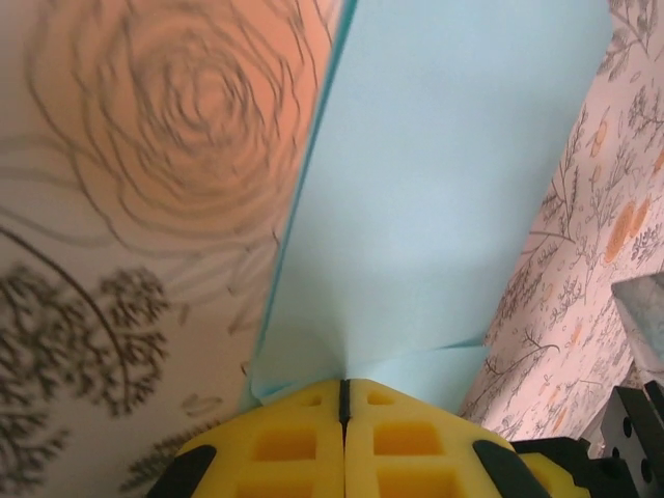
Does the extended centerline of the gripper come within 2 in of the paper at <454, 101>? no
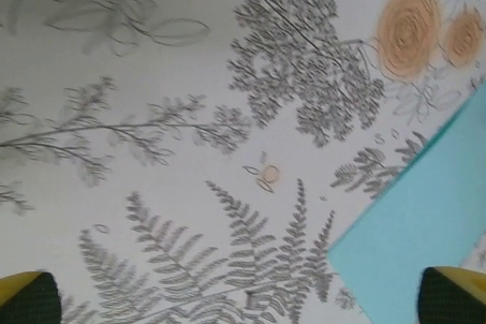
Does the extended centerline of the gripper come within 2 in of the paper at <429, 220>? no
